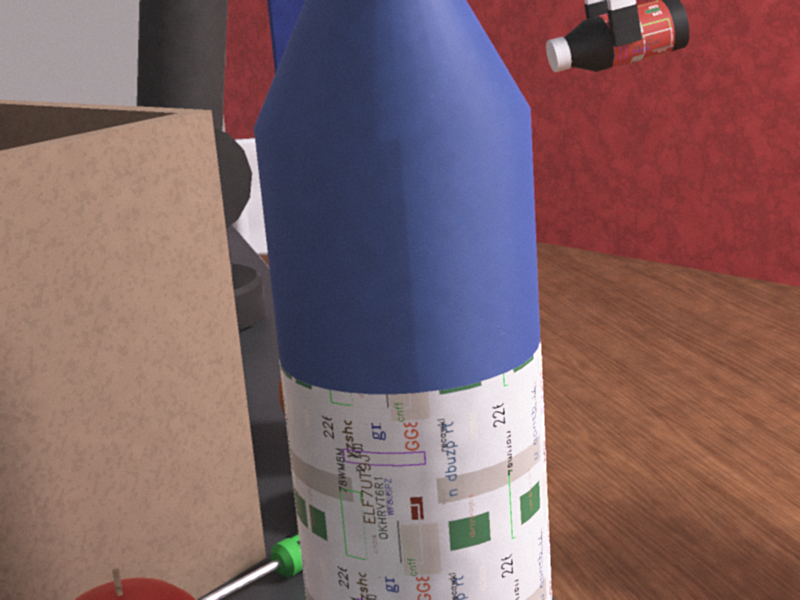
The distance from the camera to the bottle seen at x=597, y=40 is 1.088 metres.
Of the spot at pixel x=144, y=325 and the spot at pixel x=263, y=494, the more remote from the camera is the spot at pixel x=263, y=494.
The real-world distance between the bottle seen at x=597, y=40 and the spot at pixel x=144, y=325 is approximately 0.694 metres.
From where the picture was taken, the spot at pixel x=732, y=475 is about 2.592 metres away.
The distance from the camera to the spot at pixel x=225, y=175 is 0.894 metres.
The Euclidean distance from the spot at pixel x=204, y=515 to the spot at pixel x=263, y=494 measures 0.104 metres.
